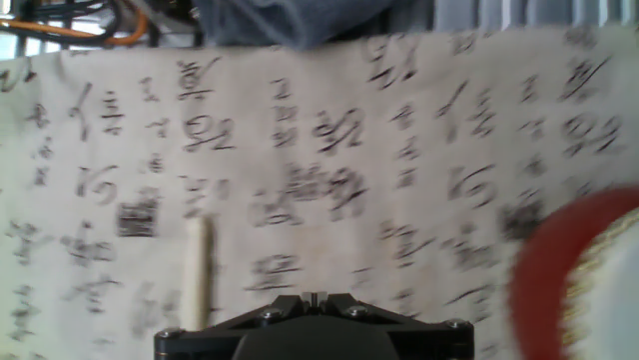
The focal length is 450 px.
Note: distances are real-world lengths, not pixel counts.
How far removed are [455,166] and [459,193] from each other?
2.2 cm

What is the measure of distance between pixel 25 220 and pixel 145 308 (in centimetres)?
12.4

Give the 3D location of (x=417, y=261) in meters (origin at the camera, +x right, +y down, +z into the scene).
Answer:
(0.075, 0.067, 0.354)

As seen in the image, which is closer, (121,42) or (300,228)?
(300,228)

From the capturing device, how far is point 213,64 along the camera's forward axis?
36.3cm

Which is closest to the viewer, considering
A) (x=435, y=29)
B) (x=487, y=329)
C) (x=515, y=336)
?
(x=515, y=336)

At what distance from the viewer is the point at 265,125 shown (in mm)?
370

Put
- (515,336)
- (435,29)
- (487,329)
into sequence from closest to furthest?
(515,336) → (487,329) → (435,29)

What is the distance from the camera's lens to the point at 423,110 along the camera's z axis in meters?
0.36

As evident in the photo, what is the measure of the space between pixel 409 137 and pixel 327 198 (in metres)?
0.08

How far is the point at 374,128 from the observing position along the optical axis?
1.200 feet

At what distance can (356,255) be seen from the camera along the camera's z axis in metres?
0.36

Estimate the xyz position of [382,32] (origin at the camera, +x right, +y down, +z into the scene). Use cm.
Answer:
(5.1, -12.0, 37.9)

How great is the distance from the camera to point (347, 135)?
0.37 meters

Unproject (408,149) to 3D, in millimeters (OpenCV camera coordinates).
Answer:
(70, -21, 362)

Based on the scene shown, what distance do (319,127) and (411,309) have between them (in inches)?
6.32

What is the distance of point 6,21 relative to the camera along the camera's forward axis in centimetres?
39.3

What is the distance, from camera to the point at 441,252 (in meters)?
0.35

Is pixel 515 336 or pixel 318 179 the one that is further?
pixel 318 179

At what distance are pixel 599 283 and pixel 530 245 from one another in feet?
0.21

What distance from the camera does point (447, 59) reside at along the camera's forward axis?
0.35 meters

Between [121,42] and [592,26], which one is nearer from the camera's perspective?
[592,26]

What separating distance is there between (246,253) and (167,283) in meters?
0.07
